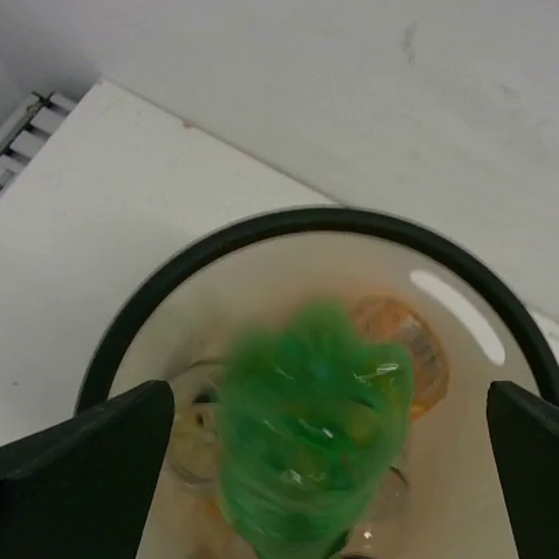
Prompt: Suppose a detector swapped the horizontal pixel positions of the orange bottle at [410, 355] and the green plastic bottle at [311, 436], with x growing rightward. Would the x-value it gives the green plastic bottle at [311, 436] be too large or too small?
Response: Too large

Prompt: Of the two upright gridlines in a rule-of-thirds overlay, which one, right or left, is more distant from the orange bottle at [410, 355]?
Response: Left

